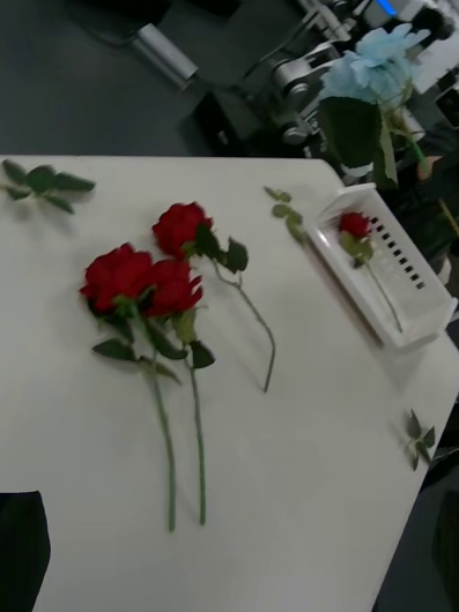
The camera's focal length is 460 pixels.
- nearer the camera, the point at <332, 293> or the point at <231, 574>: The point at <231, 574>
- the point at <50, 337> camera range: 19.1 inches
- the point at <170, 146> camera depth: 88.4 inches
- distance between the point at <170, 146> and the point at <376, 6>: 46.2 inches
